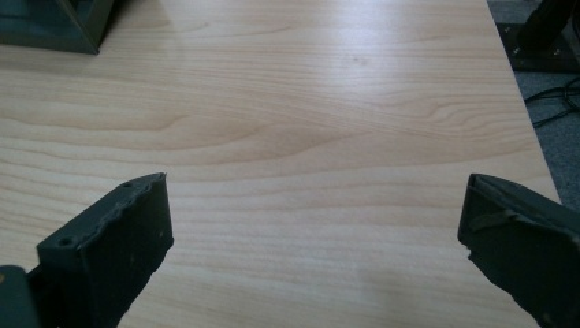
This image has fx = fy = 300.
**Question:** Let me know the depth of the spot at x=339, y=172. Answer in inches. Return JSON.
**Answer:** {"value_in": 6.0}

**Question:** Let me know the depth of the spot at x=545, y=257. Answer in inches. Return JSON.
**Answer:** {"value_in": 2.4}

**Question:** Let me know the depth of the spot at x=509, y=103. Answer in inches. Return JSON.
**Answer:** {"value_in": 6.8}

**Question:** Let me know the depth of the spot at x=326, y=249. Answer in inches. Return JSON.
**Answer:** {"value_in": 5.2}

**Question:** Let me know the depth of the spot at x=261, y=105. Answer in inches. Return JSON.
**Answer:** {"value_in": 7.1}

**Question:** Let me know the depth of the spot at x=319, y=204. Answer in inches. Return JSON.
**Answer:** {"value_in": 5.7}

